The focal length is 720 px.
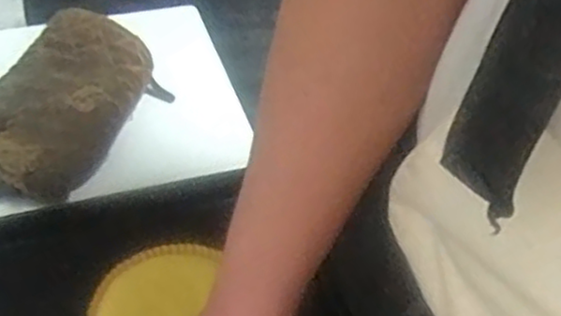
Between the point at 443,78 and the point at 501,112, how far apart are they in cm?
10.6

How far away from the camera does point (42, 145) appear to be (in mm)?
668

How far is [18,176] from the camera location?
0.65 metres

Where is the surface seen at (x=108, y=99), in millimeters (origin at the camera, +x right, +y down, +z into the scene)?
(-175, -59, 718)

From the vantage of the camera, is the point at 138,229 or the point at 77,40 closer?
the point at 138,229

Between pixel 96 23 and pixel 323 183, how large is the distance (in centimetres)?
46.8

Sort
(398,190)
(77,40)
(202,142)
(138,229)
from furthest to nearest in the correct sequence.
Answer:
(202,142), (77,40), (138,229), (398,190)

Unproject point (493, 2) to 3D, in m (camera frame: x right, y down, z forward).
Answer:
(0.090, -0.067, 0.330)

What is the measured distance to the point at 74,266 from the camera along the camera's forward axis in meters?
0.63

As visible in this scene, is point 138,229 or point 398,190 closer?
point 398,190

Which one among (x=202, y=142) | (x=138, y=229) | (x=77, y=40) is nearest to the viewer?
(x=138, y=229)

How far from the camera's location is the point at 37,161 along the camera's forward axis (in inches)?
26.00

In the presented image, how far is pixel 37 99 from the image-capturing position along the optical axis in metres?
0.70

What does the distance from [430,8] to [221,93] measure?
0.61m

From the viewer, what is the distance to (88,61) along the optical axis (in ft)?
2.44

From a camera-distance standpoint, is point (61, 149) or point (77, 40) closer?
point (61, 149)

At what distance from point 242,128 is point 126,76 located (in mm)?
259

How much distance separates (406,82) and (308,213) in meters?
0.09

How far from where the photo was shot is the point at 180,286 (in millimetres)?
605

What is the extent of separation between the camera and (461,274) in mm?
341

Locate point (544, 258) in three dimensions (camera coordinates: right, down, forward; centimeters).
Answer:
(9.4, 3.7, 27.3)

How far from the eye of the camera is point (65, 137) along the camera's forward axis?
681 mm

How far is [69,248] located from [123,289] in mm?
78
